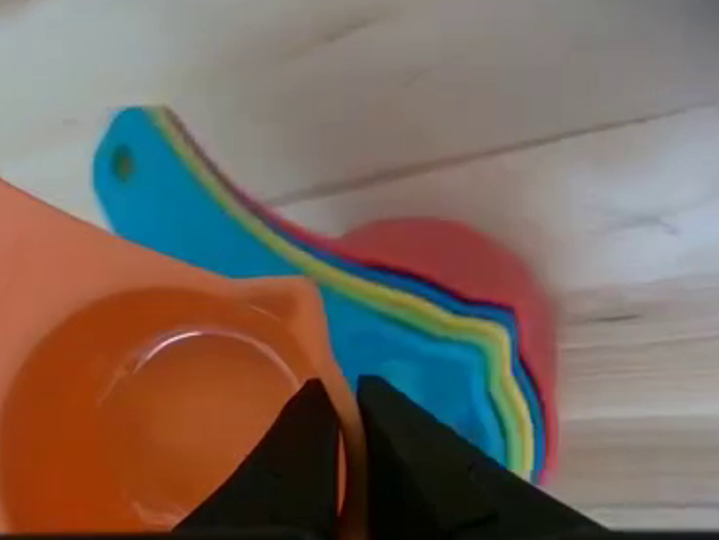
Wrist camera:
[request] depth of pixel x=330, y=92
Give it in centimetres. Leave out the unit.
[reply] 19
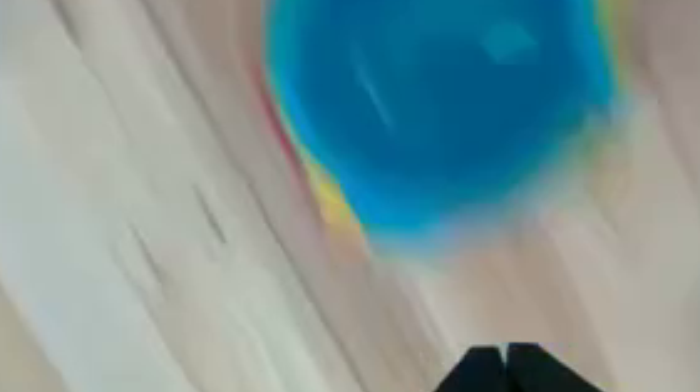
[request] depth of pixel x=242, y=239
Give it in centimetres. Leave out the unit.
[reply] 26
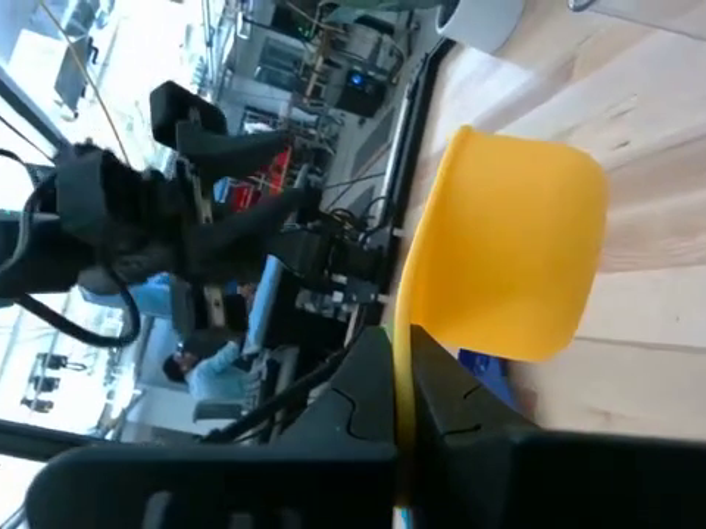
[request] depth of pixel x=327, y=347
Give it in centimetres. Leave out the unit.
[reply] 116
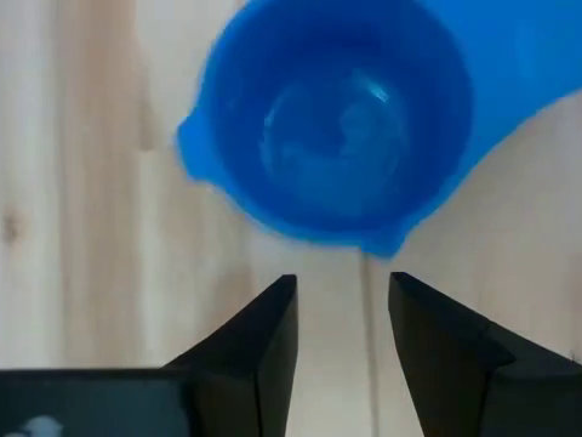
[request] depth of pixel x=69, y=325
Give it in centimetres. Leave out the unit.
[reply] 16
